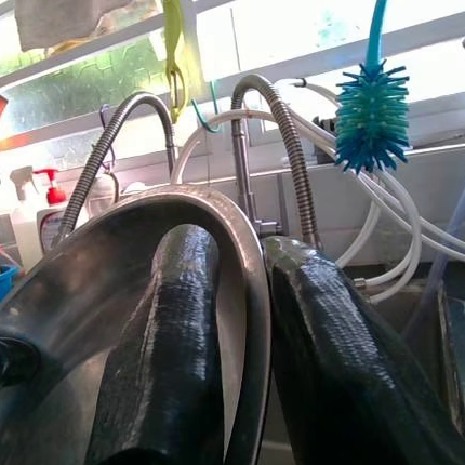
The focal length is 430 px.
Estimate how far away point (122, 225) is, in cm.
19.7
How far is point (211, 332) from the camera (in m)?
0.067
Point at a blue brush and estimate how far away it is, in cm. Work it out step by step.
Position in the image: (373, 113)
Endpoints: (372, 20), (372, 170)
Span in the image = 170 - 20 = 150 px
Physical span ~ 12.5 cm
Depth = focal length * physical span / span in the image = 430 * 12.5 / 150 = 35.8 cm
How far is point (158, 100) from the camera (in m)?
0.502
